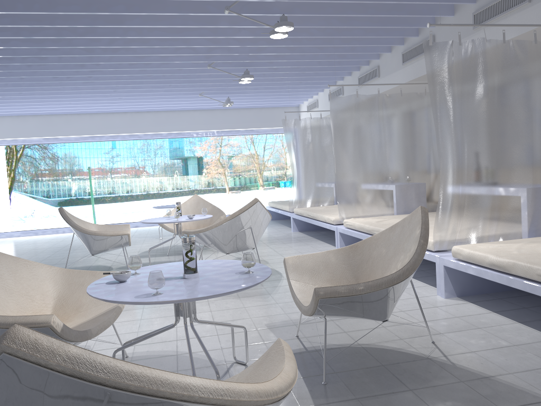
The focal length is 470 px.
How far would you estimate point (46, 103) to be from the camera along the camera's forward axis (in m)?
8.51

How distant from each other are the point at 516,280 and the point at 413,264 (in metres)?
0.91

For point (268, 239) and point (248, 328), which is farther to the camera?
point (268, 239)

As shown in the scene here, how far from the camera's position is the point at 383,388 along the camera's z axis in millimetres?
2084

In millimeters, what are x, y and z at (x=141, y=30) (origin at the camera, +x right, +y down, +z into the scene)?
(-1315, -1758, 4791)

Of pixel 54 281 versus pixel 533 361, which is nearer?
pixel 533 361

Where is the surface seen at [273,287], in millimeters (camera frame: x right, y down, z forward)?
(30, 730, 4060)

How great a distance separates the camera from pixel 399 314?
3.11m

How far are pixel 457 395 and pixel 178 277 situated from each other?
131 cm

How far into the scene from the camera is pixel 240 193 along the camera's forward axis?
40.0 ft

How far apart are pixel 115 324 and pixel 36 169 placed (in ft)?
30.3

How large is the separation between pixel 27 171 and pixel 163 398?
11.7 metres

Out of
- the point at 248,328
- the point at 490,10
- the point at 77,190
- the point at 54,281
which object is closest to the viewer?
the point at 54,281

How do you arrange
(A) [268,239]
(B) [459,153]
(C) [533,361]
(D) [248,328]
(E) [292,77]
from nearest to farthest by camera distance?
(C) [533,361]
(D) [248,328]
(B) [459,153]
(A) [268,239]
(E) [292,77]

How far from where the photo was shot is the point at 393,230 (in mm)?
2669

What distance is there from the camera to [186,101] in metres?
9.01

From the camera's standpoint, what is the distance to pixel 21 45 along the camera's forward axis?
4890 millimetres

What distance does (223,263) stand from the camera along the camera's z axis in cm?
242

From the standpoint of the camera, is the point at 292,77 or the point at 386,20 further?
the point at 292,77

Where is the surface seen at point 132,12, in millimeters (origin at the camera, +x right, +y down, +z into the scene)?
(-1205, -1662, 4101)

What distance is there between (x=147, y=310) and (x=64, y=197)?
346 inches

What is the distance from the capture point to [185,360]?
2.55 m

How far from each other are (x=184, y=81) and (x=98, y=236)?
10.8 ft
